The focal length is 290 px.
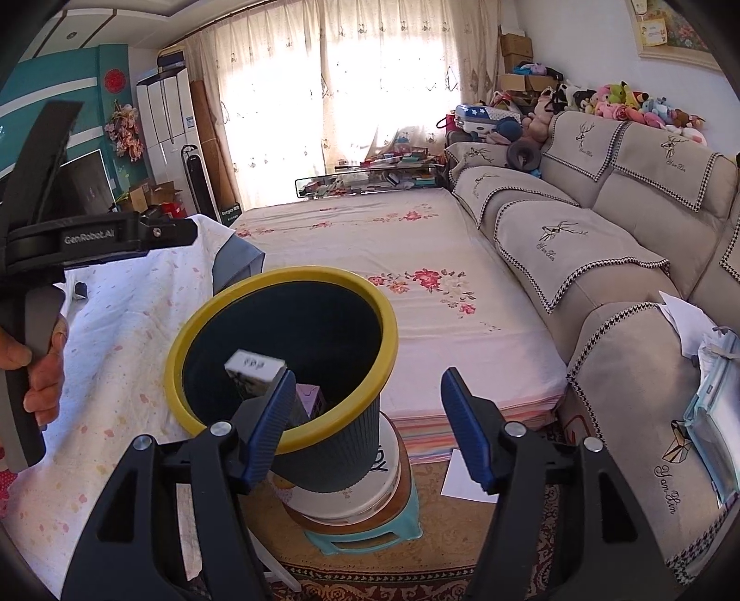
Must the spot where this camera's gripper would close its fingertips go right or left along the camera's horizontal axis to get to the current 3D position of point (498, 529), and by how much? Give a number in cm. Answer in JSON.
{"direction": "right", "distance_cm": 2.6}

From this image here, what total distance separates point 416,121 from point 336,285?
2.551m

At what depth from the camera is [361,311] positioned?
1.003 ft

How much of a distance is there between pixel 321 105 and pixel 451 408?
9.193 ft

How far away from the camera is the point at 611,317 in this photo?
19.30 inches

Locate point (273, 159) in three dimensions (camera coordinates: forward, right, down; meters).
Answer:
(2.427, -0.914, -1.400)

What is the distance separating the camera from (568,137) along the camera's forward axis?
1170 mm

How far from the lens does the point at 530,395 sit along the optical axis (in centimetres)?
64.2

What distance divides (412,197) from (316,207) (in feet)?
2.419

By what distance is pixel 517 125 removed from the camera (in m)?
1.533

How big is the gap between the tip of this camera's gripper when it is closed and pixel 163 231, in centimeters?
14.7

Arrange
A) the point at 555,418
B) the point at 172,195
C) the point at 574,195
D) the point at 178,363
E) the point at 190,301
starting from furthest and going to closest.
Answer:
the point at 172,195 → the point at 574,195 → the point at 555,418 → the point at 190,301 → the point at 178,363

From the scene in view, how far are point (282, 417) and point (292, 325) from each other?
0.272 m

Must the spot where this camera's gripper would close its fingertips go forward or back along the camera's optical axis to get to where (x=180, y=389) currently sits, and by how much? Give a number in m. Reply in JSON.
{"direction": "forward", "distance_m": 0.083}

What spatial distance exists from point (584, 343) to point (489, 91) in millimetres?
2497

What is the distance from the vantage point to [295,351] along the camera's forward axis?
1.247 feet

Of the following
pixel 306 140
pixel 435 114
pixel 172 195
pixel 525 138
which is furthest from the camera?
pixel 306 140

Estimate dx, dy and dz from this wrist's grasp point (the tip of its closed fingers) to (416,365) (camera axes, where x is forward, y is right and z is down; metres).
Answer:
(0.660, 0.140, 0.144)

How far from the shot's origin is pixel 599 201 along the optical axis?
98.6cm

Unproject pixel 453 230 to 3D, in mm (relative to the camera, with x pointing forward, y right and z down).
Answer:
(1495, 477, -398)

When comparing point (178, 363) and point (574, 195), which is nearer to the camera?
point (178, 363)

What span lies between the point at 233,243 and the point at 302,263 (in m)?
0.929

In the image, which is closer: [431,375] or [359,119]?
[431,375]

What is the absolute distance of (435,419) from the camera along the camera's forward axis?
66.2 cm

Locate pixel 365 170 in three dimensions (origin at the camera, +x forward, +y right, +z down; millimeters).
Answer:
(2258, -16, -1131)

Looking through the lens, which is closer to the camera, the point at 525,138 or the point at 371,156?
the point at 525,138

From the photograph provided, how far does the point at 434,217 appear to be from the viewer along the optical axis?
1669 mm
